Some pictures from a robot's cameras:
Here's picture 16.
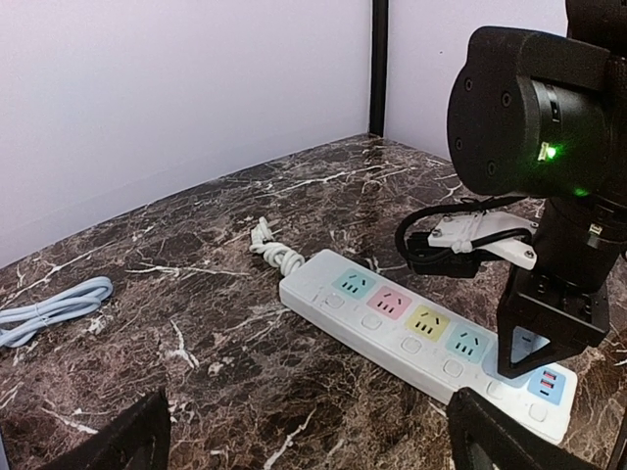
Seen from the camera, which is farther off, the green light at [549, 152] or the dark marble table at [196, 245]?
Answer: the dark marble table
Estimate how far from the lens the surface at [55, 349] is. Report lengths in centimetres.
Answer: 28.8 centimetres
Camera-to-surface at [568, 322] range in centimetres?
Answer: 13.9 centimetres
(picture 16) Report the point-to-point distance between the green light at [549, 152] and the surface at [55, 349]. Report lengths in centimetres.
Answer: 44.0 centimetres
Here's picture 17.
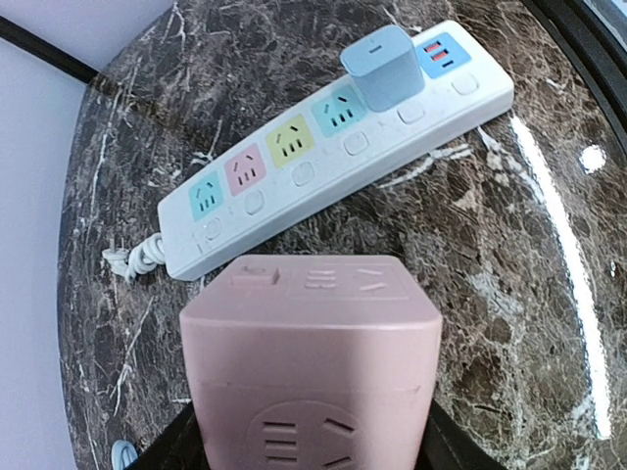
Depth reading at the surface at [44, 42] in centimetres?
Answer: 49.9 centimetres
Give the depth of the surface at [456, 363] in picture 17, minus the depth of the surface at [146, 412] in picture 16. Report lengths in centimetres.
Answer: 10.5 centimetres
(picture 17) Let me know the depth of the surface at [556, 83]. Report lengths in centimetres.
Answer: 17.9 centimetres
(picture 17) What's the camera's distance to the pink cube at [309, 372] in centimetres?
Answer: 6.6 centimetres
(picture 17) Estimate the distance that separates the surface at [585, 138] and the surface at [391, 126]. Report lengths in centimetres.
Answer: 13.9 centimetres
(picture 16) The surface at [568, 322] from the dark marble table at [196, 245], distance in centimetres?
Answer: 42.0 centimetres
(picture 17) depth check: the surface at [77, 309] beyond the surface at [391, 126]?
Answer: yes
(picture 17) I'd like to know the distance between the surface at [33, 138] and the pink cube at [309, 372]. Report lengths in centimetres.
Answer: 70.5 centimetres
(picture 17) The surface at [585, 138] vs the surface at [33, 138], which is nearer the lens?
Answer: the surface at [585, 138]
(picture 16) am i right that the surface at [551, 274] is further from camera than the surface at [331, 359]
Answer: no
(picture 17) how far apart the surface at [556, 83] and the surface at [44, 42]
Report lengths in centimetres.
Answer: 88.2 centimetres
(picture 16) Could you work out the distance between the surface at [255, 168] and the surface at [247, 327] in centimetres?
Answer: 39.2 centimetres
